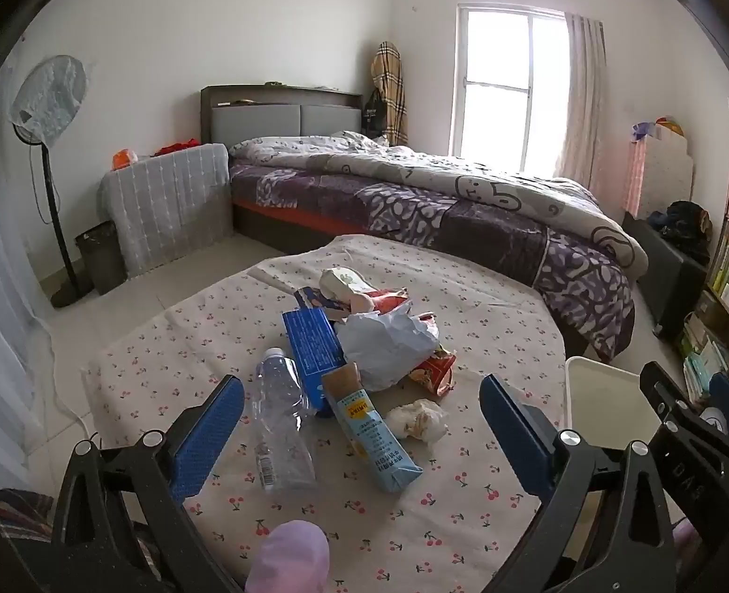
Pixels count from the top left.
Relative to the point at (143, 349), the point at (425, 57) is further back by 1.808 m.
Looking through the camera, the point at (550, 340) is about 0.363 m away.
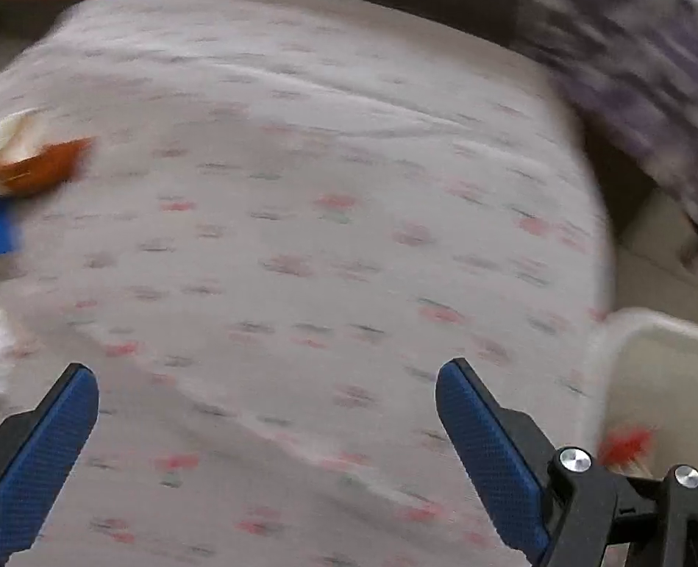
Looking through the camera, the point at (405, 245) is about 0.225 m away.
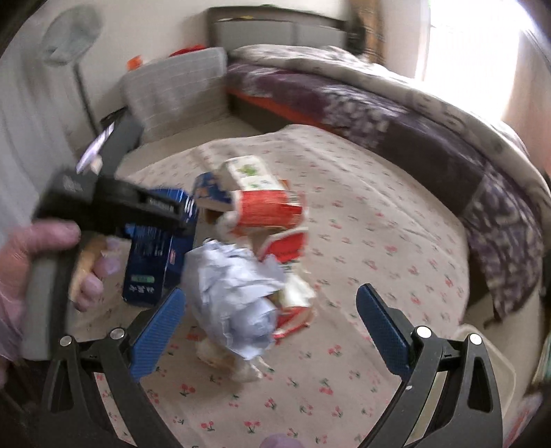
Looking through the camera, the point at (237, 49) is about 1.234 m away.
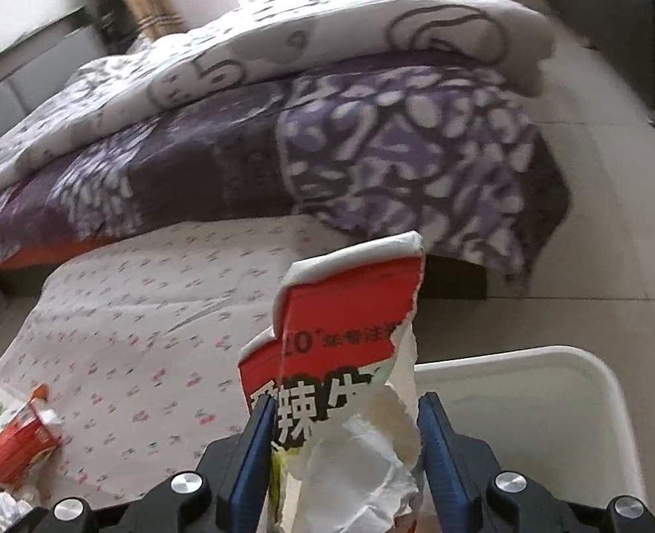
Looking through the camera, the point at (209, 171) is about 0.504 m away.
